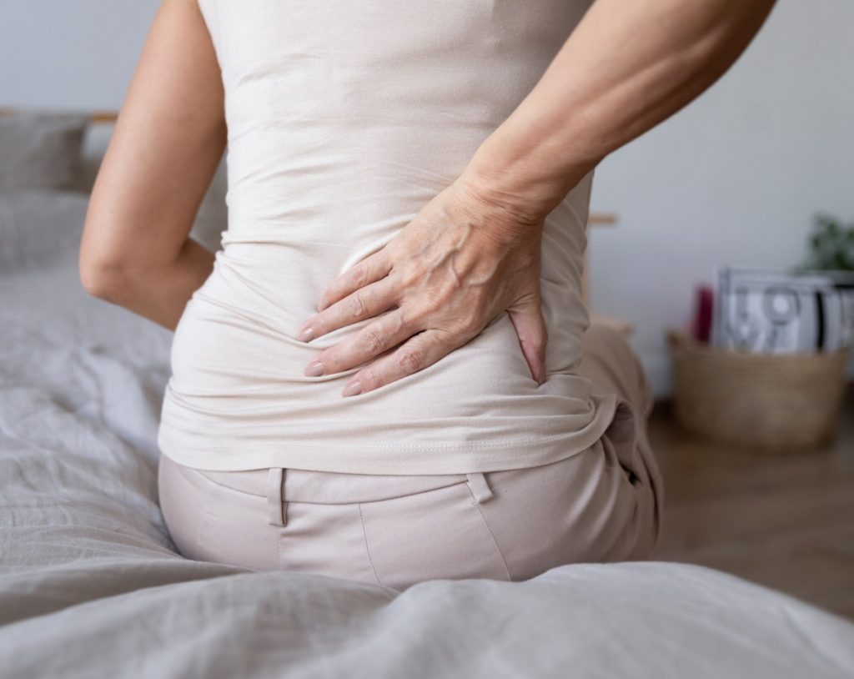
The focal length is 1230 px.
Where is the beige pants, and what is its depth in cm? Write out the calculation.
Location: (438, 507)
Edges: (175, 541), (660, 476)
Apparent span = sqrt((660 - 175)**2 + (541 - 476)**2) = 489 px
Actual span ~ 37.8 cm
Distance = focal length * actual span / apparent span = 1230 * 37.8 / 489 = 95.1 cm
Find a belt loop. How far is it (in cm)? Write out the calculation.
Location: (277, 497)
Edges: (275, 467), (278, 525)
Apparent span = sqrt((278 - 275)**2 + (525 - 467)**2) = 58 px
Actual span ~ 4.5 cm
Distance = focal length * actual span / apparent span = 1230 * 4.5 / 58 = 95.4 cm
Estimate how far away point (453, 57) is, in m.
0.977
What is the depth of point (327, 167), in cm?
99.3
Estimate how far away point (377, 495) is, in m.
0.936
